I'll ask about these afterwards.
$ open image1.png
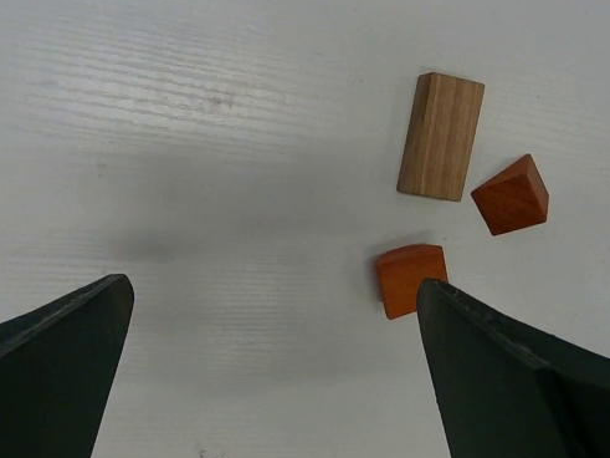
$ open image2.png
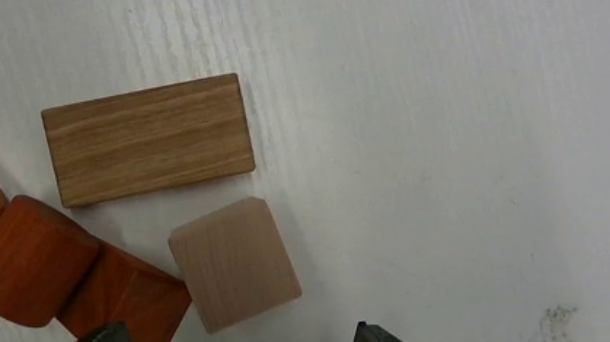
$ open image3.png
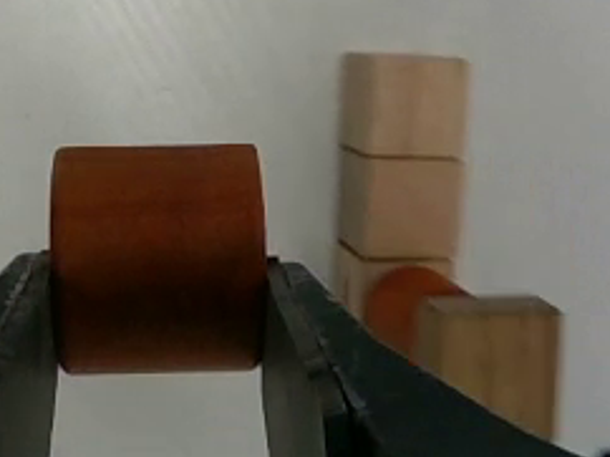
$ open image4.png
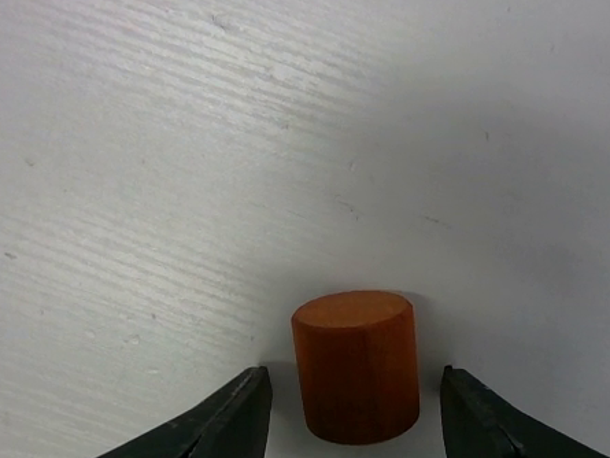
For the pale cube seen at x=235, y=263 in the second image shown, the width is 1.2 inches.
